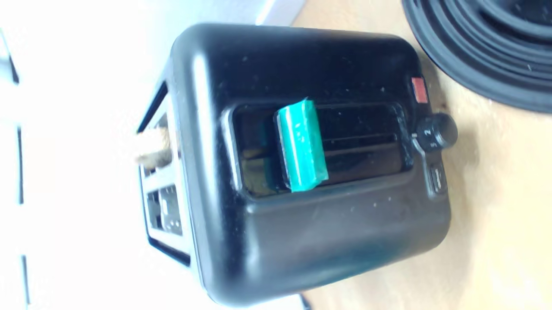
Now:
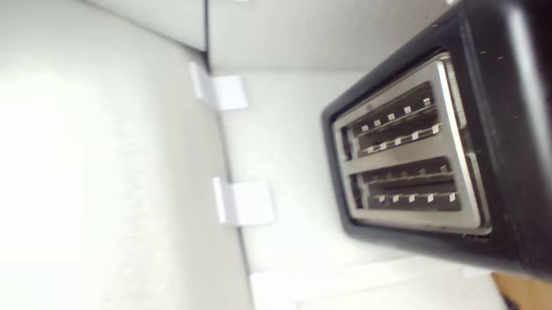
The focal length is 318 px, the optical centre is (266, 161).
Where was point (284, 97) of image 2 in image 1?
[104, 107]
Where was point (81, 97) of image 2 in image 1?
out of view
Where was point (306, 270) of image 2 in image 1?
[106, 292]
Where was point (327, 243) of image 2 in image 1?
[135, 261]
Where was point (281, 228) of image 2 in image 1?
[82, 250]
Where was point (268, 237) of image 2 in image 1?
[65, 261]
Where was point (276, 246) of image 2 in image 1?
[74, 269]
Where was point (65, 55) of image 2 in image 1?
out of view
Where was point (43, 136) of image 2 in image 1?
out of view
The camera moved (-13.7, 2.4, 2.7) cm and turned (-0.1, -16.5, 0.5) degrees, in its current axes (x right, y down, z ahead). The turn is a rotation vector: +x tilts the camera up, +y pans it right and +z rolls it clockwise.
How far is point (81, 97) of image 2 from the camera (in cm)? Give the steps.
In image 1: out of view, so can't triangulate
Estimated depth ≈ 31.6 cm
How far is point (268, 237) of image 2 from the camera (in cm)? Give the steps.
In image 1: (65, 261)
Lens distortion: small
Corrected for the turn = (65, 261) rotated by (0.1, 16.5, -0.5) degrees = (177, 249)
Shift in x = 177 - 268 = -91 px
Pixels from centre = 177 - 266 = -89 px
Depth = (focal length × move right - pixels from centre × move ahead) / shift = (318 × (-13.7) - (-89) × 2.7) / (-91) = (-4356.6 - (-240.3)) / (-91) = -4116.3 / (-91) = 45.2 cm
